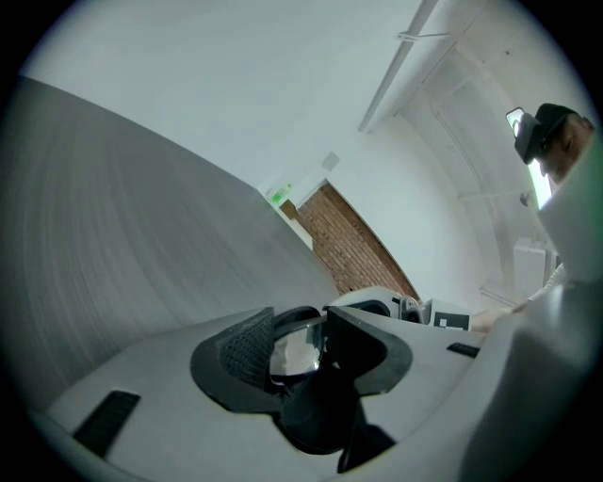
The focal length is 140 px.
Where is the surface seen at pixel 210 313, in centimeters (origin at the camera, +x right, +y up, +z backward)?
(-9.0, -7.4, -12.1)

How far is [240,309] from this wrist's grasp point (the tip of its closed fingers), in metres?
0.10

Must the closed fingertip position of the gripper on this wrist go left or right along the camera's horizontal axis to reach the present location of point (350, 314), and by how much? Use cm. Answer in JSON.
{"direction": "right", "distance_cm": 2.2}

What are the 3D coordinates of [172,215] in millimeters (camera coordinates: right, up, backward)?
(-179, 36, -160)

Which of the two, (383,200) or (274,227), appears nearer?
(274,227)

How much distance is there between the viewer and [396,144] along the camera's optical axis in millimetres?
1570

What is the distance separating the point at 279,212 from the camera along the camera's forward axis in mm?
1100

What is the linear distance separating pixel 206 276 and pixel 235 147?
612 mm

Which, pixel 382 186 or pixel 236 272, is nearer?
pixel 236 272

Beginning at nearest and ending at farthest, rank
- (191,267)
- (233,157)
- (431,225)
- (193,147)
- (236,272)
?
(191,267), (236,272), (193,147), (233,157), (431,225)

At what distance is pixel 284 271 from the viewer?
1.187 ft

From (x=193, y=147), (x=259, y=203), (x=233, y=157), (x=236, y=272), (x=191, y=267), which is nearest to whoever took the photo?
(x=191, y=267)

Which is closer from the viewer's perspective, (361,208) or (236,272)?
(236,272)

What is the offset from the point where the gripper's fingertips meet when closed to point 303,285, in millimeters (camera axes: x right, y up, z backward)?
(3, -76, -288)

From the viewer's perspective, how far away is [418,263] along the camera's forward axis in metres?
1.80

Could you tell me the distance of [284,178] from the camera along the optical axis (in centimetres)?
124.5

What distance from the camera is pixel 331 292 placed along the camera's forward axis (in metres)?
0.58

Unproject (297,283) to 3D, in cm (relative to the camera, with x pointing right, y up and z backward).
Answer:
(-0.8, -11.5, -37.2)

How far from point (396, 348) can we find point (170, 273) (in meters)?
0.18

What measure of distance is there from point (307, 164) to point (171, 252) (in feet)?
4.88

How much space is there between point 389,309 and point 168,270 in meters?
0.26

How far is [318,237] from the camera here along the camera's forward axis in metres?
2.04

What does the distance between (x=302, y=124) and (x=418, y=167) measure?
195.4 cm

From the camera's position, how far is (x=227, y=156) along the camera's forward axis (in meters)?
0.54

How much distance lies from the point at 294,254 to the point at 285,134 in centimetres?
68.0

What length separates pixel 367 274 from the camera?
2050 millimetres

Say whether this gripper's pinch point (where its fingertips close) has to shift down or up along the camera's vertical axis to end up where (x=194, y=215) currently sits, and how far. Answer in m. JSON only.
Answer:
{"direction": "up", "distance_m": 0.097}
